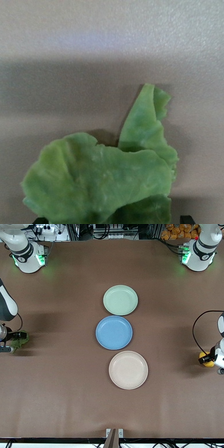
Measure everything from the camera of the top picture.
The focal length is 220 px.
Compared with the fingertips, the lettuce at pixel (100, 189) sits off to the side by 0.6 centimeters left.
